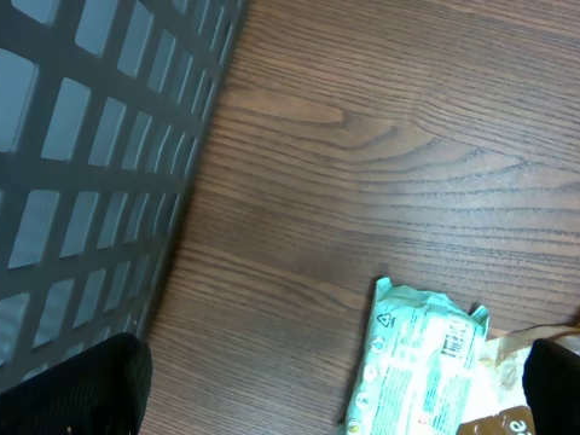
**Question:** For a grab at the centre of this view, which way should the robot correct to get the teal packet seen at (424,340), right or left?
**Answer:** right

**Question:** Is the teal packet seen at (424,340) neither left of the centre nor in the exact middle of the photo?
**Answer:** yes

